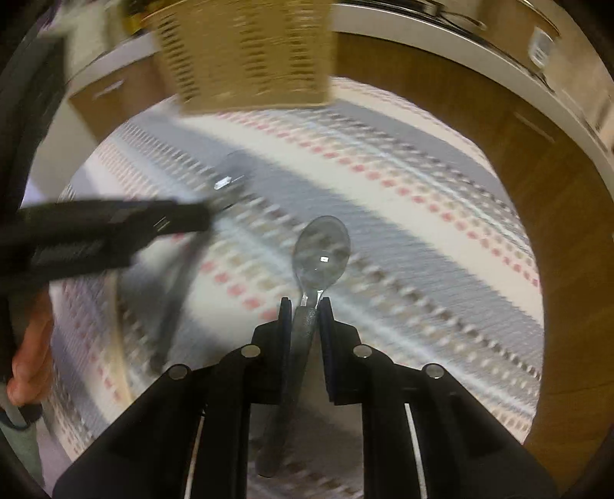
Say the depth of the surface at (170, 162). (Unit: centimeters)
Roughly 18.8 cm.
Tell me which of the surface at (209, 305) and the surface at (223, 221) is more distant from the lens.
The surface at (223, 221) is farther.
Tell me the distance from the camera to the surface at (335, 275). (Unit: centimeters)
It's 13.5 cm away.
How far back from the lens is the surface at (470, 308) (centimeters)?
12.3 cm or so.
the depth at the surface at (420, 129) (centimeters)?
The camera is 19.7 cm from the surface at (420, 129).
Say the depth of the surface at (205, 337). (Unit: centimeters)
Depth: 12.2 cm.
